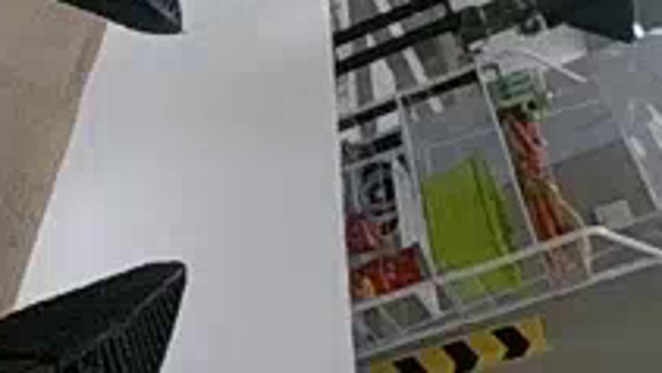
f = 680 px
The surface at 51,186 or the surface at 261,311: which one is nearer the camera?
The nearer one is the surface at 51,186.

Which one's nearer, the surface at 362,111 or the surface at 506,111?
Should be the surface at 506,111.

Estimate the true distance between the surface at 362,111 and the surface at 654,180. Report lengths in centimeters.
Best guess: 99 cm.

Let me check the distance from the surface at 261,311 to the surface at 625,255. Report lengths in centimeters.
Roughly 197 cm.

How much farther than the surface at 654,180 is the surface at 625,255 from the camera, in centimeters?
About 35 cm.

